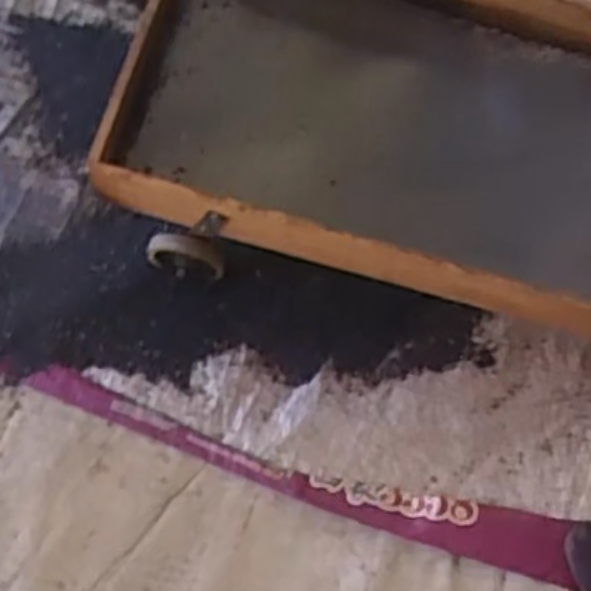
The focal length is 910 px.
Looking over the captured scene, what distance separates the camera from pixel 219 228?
1323mm

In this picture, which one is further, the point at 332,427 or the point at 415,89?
the point at 415,89

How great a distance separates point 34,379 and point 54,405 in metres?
0.050

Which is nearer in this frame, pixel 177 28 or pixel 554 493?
pixel 554 493

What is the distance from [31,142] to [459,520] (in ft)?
3.107

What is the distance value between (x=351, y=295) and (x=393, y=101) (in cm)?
35.1

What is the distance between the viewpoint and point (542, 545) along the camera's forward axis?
1.276 metres

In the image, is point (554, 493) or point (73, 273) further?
point (73, 273)

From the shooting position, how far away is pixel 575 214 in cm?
146.5

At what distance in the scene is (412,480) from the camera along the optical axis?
1.323 m

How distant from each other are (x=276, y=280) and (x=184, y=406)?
23.4cm

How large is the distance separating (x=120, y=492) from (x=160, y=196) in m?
0.437

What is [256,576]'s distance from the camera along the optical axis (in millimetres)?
1312

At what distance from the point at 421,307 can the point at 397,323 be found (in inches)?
1.74

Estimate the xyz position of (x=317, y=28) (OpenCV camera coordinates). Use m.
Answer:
(0.036, -0.438, 1.484)

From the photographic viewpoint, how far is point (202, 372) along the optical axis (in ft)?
4.628

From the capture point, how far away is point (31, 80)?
1633 millimetres

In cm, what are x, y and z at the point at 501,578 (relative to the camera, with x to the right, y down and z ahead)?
(28.7, 39.3, 127.4)

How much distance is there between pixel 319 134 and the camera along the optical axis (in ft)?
4.772

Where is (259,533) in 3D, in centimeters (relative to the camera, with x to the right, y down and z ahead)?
(-5.0, 34.1, 133.4)

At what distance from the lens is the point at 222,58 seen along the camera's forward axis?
4.754 feet
